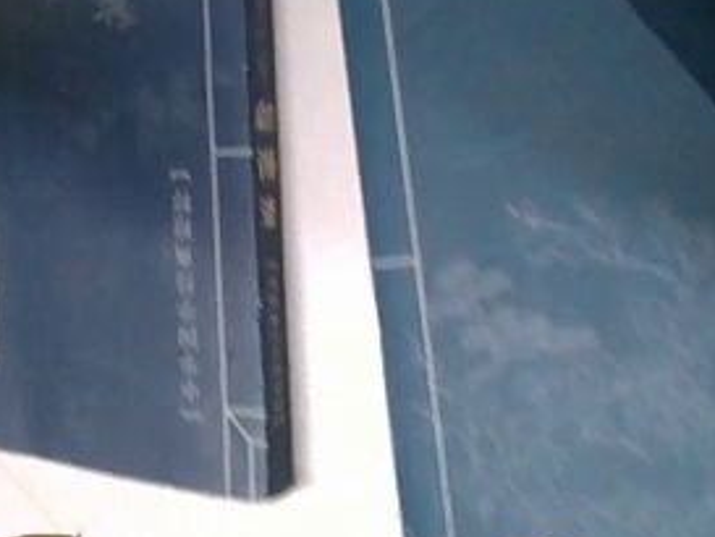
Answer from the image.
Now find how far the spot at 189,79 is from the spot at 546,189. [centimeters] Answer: It comes to 7 centimeters.
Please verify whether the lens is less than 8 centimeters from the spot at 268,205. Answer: no
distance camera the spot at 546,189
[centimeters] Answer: I'd estimate 16 centimeters.
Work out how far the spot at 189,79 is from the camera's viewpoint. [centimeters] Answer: 19 centimeters from the camera.
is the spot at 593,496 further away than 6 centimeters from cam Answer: yes
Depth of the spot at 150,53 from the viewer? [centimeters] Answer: Somewhere near 20 centimeters.
